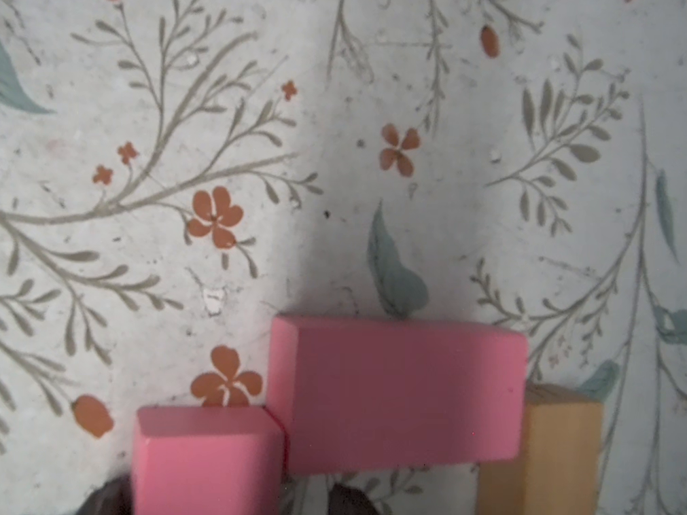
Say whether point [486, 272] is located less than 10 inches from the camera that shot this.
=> Yes
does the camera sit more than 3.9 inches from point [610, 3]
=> Yes
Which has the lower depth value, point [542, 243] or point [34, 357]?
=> Point [34, 357]
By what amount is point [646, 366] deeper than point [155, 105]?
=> 3.2 inches
